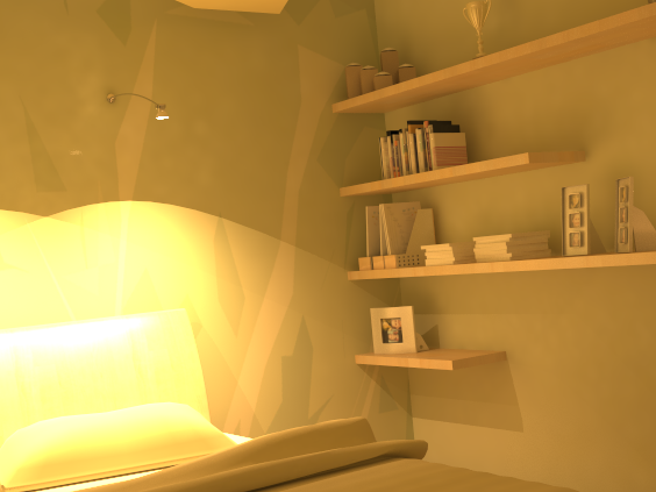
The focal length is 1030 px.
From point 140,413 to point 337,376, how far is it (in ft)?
4.27

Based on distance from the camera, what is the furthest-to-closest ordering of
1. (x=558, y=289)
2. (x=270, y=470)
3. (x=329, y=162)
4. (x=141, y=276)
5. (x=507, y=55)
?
1. (x=329, y=162)
2. (x=141, y=276)
3. (x=558, y=289)
4. (x=507, y=55)
5. (x=270, y=470)

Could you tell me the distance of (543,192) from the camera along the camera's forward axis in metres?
4.17

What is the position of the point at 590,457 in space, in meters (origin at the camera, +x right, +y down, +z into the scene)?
(1.05, 0.85, 4.05)

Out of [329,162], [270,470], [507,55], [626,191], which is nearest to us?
[270,470]

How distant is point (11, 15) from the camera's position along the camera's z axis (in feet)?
13.7

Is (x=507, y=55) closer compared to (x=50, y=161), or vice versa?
(x=507, y=55)

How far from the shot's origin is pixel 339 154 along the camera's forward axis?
16.2ft

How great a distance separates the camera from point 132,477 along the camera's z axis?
138 inches

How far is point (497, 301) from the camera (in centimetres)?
447

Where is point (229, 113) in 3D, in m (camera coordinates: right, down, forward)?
(-0.43, -0.59, 4.65)

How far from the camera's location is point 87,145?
4.31 metres

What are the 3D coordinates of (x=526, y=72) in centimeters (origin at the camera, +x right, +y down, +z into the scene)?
(81, -71, 419)

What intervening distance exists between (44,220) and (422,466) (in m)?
2.01

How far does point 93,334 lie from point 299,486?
1589 mm

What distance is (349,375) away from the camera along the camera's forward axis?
16.1 ft

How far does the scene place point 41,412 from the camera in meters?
3.97

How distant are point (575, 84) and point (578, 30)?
47cm

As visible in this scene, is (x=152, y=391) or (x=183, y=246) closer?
(x=152, y=391)

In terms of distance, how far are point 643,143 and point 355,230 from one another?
166cm

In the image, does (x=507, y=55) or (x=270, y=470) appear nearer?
(x=270, y=470)

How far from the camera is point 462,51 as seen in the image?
14.9 ft

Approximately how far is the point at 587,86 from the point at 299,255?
62.1 inches
